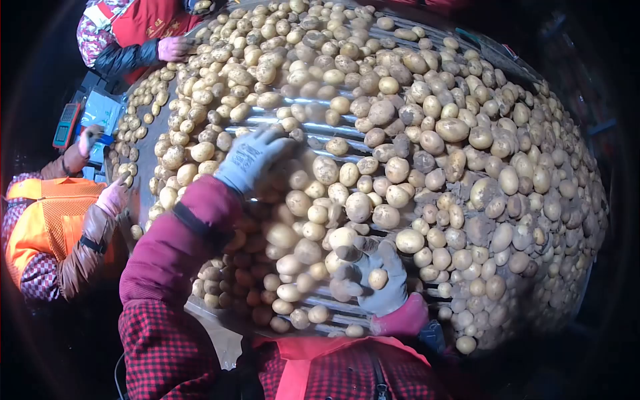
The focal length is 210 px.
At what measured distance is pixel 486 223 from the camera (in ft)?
0.87

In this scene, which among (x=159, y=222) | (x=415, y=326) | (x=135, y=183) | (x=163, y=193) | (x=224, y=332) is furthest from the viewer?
(x=224, y=332)

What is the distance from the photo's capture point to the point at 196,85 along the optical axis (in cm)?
38.9

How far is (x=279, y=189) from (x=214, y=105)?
0.28m

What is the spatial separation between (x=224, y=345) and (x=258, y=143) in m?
0.65

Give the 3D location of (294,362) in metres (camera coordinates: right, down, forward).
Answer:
(-0.022, 0.176, 0.175)

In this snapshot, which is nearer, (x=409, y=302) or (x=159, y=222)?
(x=159, y=222)

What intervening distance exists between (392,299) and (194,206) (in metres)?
0.32

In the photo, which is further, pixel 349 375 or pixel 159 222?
pixel 159 222

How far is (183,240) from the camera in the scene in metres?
0.22

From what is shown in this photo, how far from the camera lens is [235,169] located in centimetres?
29.4

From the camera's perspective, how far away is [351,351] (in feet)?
0.66

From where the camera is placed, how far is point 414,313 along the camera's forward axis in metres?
0.26

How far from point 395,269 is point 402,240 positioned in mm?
97

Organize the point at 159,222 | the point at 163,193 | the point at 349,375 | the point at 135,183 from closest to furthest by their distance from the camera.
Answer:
the point at 349,375 → the point at 159,222 → the point at 163,193 → the point at 135,183

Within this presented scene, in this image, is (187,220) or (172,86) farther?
(172,86)

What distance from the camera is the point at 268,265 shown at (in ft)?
1.29

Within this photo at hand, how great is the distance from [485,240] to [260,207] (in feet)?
1.39

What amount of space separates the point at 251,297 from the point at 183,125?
401mm

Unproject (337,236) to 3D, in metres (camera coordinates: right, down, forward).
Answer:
(0.037, 0.057, 0.340)

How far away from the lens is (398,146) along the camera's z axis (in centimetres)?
34.8

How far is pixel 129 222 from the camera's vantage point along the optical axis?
466 mm

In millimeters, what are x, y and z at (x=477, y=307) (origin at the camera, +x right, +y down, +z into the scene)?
(349, 224, 291)
